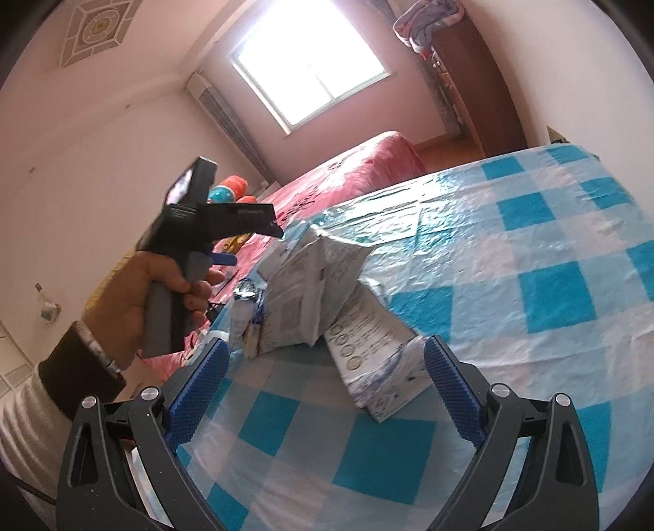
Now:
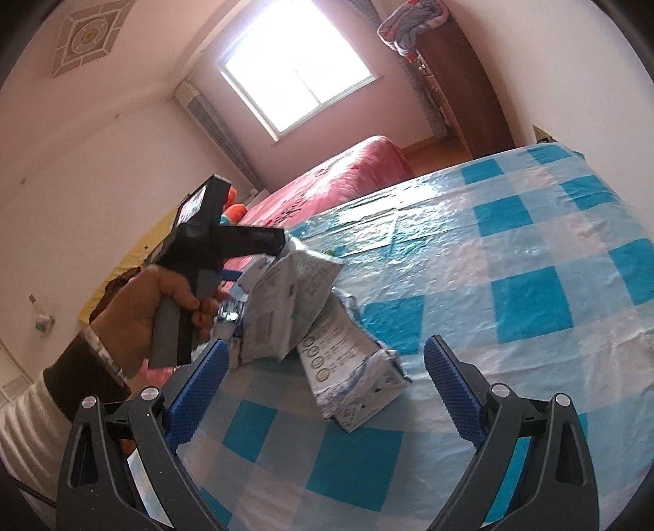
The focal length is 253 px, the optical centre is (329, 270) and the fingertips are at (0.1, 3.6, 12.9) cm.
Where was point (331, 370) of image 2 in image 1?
[363, 358]
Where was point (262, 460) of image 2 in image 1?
[283, 454]
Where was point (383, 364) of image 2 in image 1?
[419, 351]
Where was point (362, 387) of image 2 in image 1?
[399, 374]
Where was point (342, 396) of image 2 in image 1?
[377, 384]
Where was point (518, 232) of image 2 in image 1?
[542, 228]
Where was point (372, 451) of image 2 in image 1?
[403, 442]
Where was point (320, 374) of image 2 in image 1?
[351, 362]
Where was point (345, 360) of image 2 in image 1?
[378, 347]
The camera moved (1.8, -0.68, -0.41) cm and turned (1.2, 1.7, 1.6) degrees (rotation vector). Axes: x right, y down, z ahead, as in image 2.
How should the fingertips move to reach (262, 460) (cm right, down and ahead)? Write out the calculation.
Match in image 1: (283, 454)
Lens distortion: too large to triangulate
Depth ≈ 15.5 cm
Right of the camera ≈ -5.4 cm
Down from the camera ≈ 15.4 cm
From the fingertips = (right, down, depth) - fingertips = (-5.4, 15.4, 15.5) - (0.1, 3.6, 12.9) = (-5.5, 11.8, 2.6) cm
If I closed now, would that point be between the fingertips? no
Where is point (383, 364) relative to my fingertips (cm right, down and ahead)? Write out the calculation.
Match in image 1: (419, 351)
Lens distortion: too large to triangulate
Depth ≈ 13.4 cm
Right of the camera ≈ 3.1 cm
Down from the camera ≈ 5.3 cm
From the fingertips = (right, down, depth) - fingertips = (3.1, 5.3, 13.4) - (0.1, 3.6, 12.9) = (3.0, 1.7, 0.5) cm
If I closed now, would that point be between the fingertips? maybe
